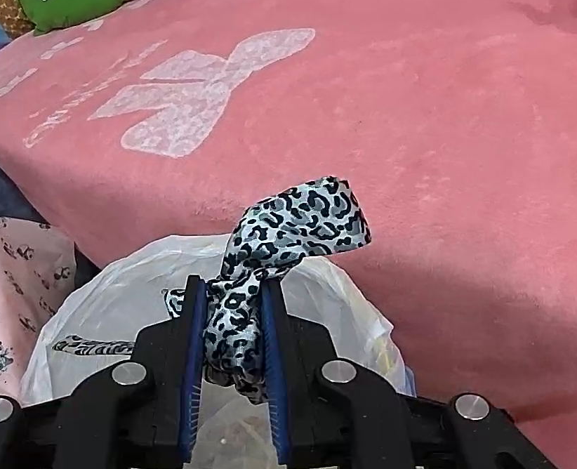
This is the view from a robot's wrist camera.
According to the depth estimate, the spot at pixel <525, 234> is 10 inches from the camera.
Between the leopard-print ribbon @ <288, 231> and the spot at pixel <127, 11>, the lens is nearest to the leopard-print ribbon @ <288, 231>.
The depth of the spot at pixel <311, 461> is 3 inches.
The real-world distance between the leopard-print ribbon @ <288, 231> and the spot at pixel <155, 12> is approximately 35 inches.
